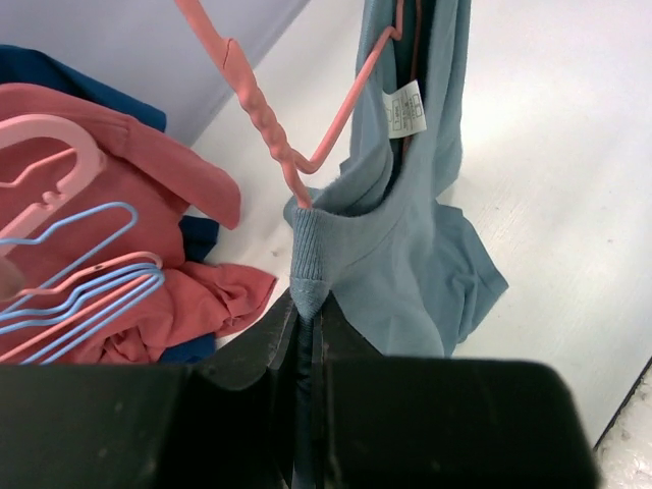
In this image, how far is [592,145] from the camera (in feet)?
1.660

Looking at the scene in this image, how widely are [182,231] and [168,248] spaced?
6.0cm

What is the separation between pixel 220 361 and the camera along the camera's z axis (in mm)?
81

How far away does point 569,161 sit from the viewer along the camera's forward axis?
0.508m

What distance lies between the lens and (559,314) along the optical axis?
460 mm

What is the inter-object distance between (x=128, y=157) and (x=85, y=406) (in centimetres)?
41.3

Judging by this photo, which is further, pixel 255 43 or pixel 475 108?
pixel 255 43

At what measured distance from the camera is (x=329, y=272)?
0.125 meters

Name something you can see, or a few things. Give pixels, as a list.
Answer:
- thin hanger [270,126]

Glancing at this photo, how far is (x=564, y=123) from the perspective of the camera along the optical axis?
0.524 m

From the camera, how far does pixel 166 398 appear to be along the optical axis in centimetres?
4.0

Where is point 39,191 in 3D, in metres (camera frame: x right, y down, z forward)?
(-0.240, -0.051, 0.334)

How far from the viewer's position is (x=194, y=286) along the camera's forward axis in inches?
21.66

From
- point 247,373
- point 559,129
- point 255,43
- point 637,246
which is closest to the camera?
point 247,373

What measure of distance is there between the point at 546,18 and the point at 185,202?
22.73 inches

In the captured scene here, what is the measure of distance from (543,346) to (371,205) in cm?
38.4

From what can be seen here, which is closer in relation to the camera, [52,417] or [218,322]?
[52,417]

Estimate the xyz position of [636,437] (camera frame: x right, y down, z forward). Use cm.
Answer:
(32.4, 19.3, 40.6)
